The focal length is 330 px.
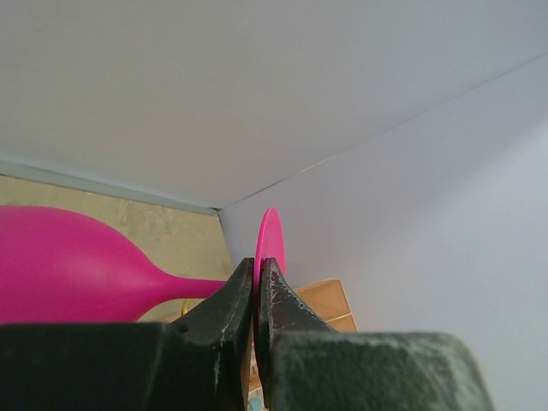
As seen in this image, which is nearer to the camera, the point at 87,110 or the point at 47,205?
the point at 87,110

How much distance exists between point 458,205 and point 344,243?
0.280m

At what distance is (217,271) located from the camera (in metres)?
0.841

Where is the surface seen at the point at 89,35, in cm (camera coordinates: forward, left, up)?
(35.1, 20.2, 18.5)

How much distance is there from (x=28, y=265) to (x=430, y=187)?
81.0 cm

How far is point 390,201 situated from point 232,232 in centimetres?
44.8

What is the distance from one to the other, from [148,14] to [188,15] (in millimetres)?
43

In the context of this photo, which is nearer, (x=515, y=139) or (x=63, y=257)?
(x=63, y=257)

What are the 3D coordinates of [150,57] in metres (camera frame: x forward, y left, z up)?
(0.404, 0.157, 0.184)

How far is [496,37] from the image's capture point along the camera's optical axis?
598mm

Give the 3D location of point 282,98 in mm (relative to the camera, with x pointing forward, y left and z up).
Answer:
(572, -7, 188)

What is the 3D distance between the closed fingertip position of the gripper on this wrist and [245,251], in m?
0.809

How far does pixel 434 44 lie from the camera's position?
0.558 m

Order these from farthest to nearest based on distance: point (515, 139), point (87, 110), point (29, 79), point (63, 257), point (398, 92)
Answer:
point (515, 139), point (398, 92), point (87, 110), point (29, 79), point (63, 257)

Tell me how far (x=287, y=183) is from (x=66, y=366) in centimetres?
90.9

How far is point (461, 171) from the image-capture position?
76.9 cm

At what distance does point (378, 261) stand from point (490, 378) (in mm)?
335

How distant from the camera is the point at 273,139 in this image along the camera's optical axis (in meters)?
0.701

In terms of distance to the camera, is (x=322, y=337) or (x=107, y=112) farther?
(x=107, y=112)

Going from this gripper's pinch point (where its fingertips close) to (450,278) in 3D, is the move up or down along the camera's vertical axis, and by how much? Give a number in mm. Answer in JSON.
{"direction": "down", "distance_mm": 136}

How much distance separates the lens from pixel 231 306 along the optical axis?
3.51 inches

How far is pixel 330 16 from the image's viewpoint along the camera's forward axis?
431 mm

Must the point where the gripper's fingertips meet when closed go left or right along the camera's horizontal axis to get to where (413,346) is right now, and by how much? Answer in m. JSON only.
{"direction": "right", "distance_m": 0.021}

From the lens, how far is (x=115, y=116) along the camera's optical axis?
0.483 m

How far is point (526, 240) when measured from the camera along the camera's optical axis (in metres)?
0.709

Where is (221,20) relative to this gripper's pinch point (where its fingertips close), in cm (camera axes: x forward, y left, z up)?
(23.8, 5.9, 24.4)

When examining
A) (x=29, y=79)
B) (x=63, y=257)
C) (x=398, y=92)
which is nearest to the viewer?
(x=63, y=257)
